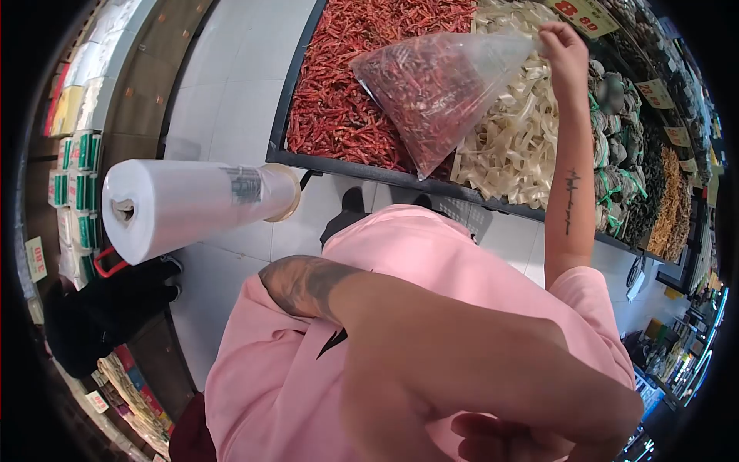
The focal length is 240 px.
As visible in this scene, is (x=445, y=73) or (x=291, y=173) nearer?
(x=445, y=73)

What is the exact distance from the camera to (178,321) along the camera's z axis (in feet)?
5.11

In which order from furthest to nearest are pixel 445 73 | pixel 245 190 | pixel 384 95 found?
pixel 384 95 → pixel 445 73 → pixel 245 190

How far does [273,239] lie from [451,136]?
1341 millimetres

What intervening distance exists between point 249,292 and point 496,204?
0.54m

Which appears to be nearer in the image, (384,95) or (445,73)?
(445,73)

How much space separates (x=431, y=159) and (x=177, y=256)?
2.05 metres

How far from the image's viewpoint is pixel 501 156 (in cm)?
45.1

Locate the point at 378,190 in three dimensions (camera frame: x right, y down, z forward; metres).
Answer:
(0.018, -0.216, 1.377)

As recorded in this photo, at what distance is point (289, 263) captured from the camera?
8.41 inches

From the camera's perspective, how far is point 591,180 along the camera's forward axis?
21.7 centimetres

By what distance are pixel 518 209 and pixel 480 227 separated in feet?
3.19

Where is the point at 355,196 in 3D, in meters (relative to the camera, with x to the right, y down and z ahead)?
(-0.122, -0.182, 1.413)

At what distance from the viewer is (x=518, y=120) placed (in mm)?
396

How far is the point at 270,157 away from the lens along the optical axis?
48.1 centimetres

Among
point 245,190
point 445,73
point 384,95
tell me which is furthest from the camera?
point 384,95

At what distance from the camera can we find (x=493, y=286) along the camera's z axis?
8.22 inches

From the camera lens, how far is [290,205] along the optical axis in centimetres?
40.0

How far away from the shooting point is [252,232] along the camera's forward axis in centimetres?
141.7

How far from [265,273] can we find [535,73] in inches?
25.11

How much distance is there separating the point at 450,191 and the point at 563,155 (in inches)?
11.27

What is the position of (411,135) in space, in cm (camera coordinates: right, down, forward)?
(6.5, -16.5, 40.2)
